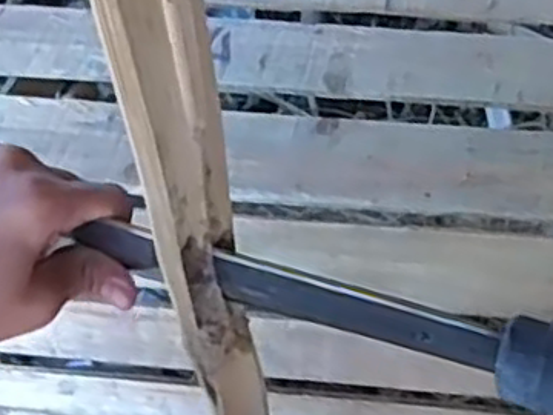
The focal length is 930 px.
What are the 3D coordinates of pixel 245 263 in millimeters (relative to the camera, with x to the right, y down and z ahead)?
(-13, 23, 384)

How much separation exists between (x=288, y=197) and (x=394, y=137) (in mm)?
96

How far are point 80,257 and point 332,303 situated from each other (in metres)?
0.12

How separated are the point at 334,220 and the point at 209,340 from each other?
10.78 inches

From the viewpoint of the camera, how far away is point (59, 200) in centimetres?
39.1

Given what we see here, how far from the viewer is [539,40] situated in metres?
0.77

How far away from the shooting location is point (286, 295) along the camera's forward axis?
38.4 cm

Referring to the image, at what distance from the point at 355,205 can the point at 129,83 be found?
1.278 ft

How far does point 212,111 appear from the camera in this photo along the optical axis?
1.136ft

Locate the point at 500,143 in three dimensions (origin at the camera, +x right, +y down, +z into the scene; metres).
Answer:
(0.172, -0.049, 0.702)

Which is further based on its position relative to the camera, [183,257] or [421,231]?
[421,231]

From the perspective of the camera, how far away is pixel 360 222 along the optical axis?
0.67 m

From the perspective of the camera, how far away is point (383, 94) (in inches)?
29.55

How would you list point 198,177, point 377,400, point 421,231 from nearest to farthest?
point 198,177
point 421,231
point 377,400

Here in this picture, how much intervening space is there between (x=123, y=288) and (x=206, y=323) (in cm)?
4.4

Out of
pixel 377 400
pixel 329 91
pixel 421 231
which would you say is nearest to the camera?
pixel 421 231

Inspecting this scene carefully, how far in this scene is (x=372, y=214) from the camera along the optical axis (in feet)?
2.19

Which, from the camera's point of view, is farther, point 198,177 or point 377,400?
point 377,400

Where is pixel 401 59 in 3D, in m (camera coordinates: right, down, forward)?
(0.105, -0.124, 0.768)

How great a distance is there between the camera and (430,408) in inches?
33.79

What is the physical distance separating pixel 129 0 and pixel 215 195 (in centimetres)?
11.1

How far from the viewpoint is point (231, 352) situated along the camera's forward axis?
16.92 inches

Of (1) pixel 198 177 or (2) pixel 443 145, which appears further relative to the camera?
(2) pixel 443 145
